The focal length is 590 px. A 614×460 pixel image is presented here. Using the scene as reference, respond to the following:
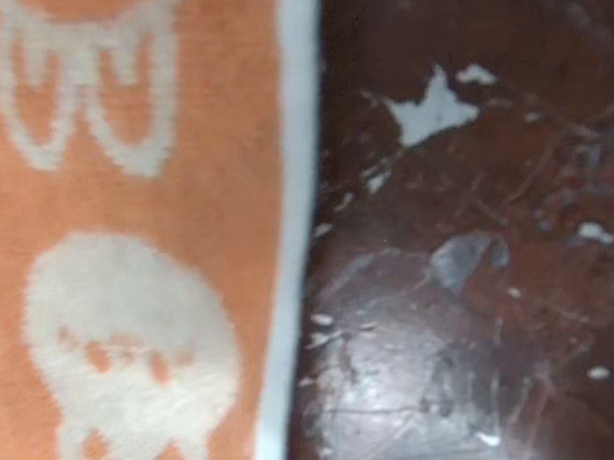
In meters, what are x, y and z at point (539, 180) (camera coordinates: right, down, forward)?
(0.034, -0.006, 0.095)

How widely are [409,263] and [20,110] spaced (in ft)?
0.26

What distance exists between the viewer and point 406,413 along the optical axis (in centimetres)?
11.1

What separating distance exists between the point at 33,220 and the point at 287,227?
54mm

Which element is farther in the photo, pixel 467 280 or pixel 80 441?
pixel 80 441

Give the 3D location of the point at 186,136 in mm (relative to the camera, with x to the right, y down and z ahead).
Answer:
(-22, -15, 105)

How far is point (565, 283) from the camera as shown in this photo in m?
0.10

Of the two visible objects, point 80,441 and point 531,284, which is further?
point 80,441

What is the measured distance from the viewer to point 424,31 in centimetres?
9.5

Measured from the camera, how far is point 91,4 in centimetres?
10.3

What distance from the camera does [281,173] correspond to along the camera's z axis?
104 mm

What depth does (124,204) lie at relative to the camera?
0.11 meters

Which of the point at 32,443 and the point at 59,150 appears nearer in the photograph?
the point at 59,150

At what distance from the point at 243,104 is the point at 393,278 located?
3.8cm

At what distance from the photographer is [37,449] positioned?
135mm

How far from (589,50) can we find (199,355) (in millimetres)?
80

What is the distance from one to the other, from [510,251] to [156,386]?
7.3 centimetres

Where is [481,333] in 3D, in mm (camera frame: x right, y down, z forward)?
(29, 17, 104)

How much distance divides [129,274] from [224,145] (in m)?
0.03

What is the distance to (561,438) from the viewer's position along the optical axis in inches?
4.11

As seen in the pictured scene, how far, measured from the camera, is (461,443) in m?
0.11
